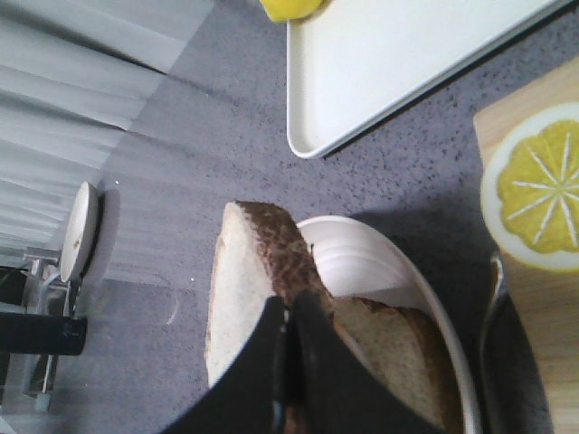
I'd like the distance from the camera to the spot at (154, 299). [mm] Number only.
545
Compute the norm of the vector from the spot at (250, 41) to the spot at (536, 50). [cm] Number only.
32.9
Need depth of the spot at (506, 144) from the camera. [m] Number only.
0.176
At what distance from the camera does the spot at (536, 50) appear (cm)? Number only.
19.7
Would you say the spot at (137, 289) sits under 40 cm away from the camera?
Nope
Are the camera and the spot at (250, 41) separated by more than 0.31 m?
Yep
